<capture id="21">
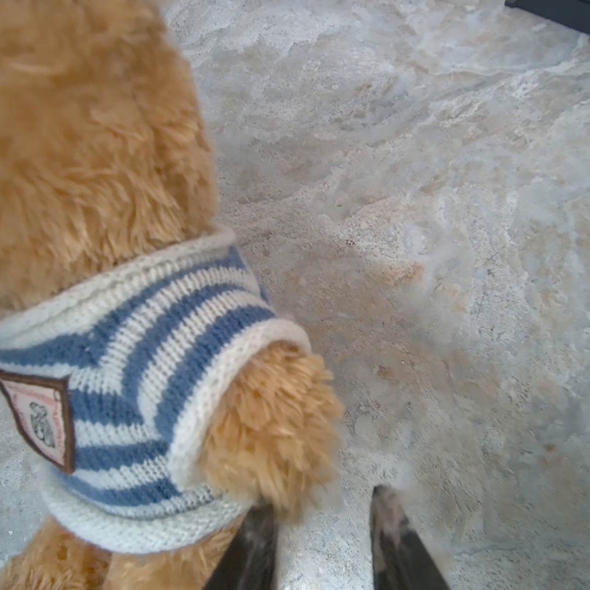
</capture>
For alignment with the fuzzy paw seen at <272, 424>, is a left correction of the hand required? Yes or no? yes
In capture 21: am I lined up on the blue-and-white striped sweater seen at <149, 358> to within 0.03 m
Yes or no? no
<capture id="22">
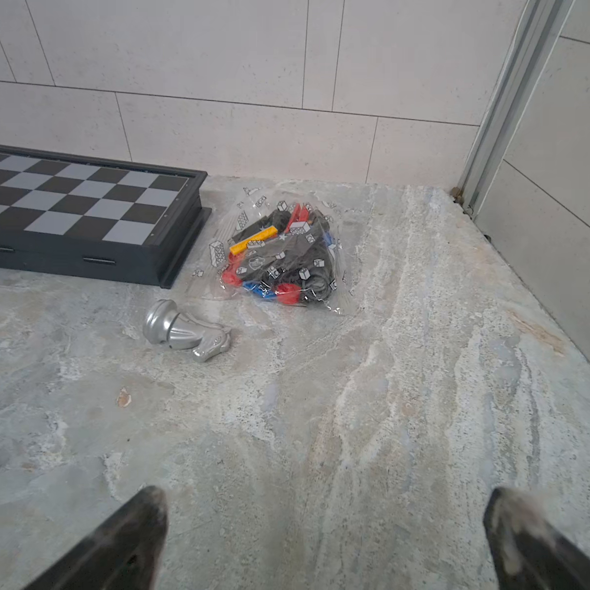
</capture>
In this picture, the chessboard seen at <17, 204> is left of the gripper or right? left
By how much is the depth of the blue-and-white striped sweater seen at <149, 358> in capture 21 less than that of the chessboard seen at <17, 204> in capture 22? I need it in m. 0.17 m
